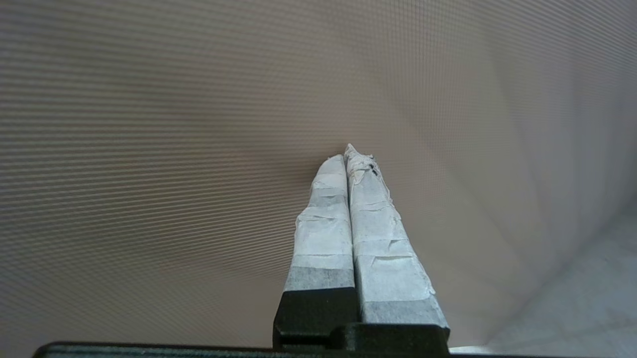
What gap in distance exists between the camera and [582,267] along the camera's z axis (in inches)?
24.16

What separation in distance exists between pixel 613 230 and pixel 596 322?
0.18 meters

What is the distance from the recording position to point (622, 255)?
0.59 metres

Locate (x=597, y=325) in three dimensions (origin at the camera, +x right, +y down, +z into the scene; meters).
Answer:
(0.499, 0.261, 0.570)

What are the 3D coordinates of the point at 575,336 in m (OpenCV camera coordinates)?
(0.468, 0.287, 0.581)

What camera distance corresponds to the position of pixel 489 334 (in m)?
0.64

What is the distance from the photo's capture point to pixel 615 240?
1.969ft

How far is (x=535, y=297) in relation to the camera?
640 mm

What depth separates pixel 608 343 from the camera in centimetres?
55.3

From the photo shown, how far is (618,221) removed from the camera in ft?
2.00

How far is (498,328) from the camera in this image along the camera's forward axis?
64.7 cm

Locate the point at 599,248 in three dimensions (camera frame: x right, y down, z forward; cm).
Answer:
(53.7, 13.1, 61.0)

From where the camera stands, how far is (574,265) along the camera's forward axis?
622 mm
